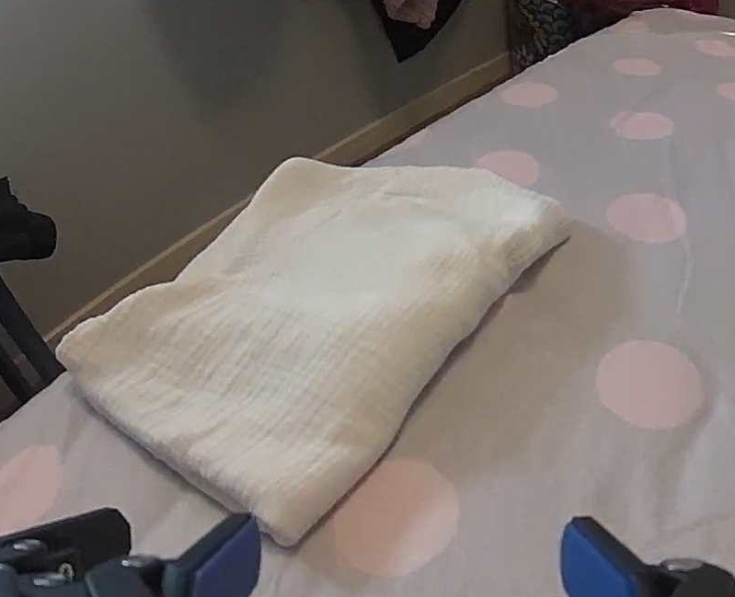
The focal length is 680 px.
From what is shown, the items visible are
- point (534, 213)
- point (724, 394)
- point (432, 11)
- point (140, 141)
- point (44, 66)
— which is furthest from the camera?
point (432, 11)

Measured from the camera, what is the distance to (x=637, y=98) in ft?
2.434

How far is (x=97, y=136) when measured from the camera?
125.2 cm

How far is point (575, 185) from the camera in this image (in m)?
0.606

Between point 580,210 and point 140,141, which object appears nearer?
point 580,210

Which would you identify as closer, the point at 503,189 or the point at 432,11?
the point at 503,189

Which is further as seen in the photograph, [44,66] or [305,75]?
[305,75]

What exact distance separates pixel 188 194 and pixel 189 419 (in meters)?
1.123

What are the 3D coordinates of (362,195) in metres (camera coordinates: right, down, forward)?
(-0.004, -0.087, 0.574)

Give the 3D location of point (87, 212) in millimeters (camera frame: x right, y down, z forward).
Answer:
(-562, -179, 1294)

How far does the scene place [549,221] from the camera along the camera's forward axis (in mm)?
501

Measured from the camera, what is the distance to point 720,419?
37.7cm

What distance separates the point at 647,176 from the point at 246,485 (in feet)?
1.513

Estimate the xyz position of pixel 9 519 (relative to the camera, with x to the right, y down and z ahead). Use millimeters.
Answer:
(-249, 145, 408)

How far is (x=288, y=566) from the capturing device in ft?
1.166

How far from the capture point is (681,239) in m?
0.519

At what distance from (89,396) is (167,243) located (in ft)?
3.440

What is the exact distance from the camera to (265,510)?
0.352 meters

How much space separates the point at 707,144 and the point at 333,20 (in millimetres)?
1152

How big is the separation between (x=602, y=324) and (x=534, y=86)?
1.470ft

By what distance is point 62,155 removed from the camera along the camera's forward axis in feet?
3.962

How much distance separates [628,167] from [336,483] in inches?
17.02

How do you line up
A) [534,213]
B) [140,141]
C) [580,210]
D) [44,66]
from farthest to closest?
[140,141], [44,66], [580,210], [534,213]
